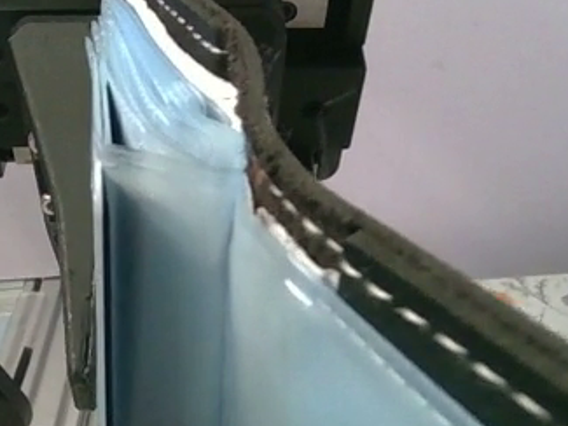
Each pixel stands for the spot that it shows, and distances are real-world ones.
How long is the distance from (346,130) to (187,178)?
129 mm

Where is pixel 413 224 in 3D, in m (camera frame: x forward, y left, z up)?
(0.730, -0.113, -0.011)

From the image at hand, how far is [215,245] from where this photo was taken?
8.2 centimetres

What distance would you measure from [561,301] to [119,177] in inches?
25.69

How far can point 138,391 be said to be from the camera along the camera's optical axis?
89mm

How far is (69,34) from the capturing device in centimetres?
15.4

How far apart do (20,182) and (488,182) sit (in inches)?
16.74

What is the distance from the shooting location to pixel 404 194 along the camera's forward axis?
0.713 meters

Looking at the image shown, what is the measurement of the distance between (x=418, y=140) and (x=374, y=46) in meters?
0.096

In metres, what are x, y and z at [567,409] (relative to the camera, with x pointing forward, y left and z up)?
(0.047, -0.016, -0.011)

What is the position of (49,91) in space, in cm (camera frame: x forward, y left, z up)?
(14.7, 4.7, 2.5)

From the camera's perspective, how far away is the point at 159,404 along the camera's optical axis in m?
0.088

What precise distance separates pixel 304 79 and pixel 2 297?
2.014ft

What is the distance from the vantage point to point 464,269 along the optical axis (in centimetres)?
76.1

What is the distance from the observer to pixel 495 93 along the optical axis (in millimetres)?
666

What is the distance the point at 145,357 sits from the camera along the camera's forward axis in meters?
0.088

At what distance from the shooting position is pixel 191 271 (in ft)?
0.276

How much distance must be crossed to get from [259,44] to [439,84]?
1.715ft
